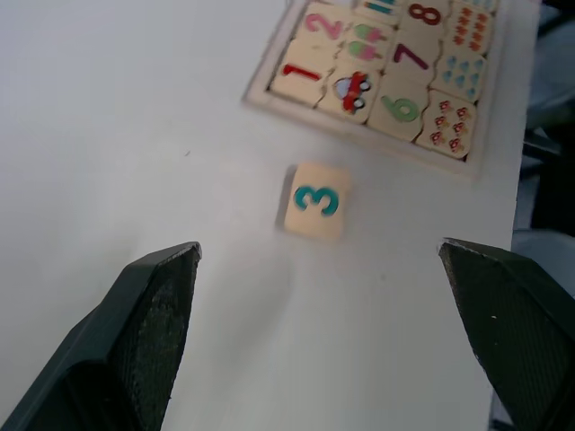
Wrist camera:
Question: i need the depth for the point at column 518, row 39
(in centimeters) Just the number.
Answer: 22.0

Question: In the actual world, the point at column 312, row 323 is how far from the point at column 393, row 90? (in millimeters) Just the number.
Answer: 129

